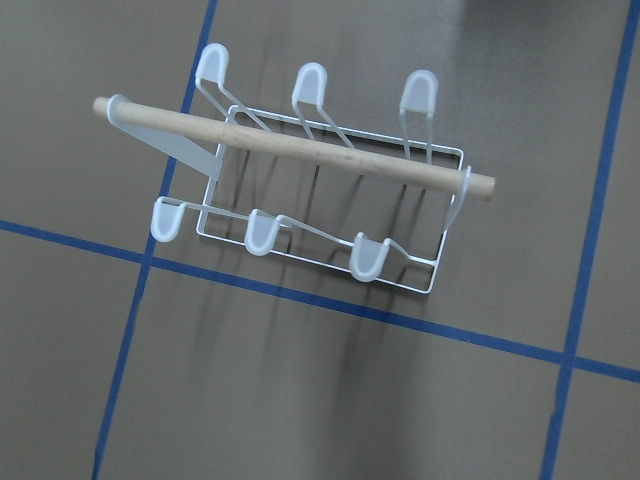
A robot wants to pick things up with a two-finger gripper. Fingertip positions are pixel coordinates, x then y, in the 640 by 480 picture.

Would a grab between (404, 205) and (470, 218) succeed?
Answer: No

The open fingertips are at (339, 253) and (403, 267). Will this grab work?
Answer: Yes

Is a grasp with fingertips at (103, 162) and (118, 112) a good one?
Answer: No

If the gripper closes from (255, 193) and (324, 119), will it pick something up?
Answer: Yes

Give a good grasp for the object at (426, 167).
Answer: [[282, 183], [291, 129]]

